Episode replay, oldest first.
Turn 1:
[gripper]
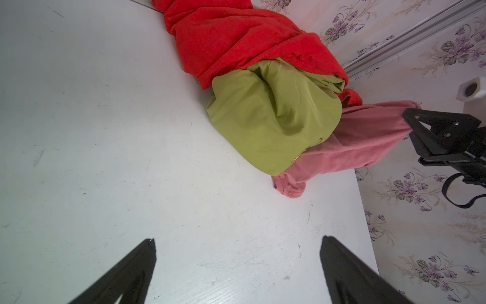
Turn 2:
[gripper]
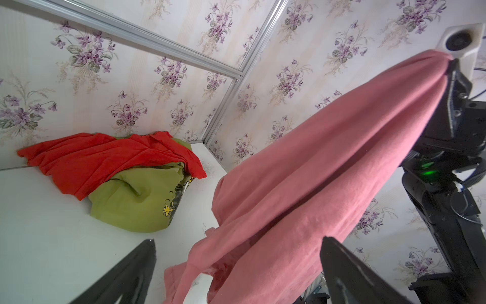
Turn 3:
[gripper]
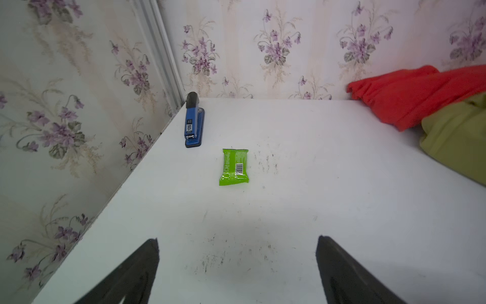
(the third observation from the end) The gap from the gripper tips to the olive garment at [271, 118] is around 19.4 centimeters.
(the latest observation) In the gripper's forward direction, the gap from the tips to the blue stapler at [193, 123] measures 31.5 centimeters.
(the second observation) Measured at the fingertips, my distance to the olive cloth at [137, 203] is 42.3 centimeters.
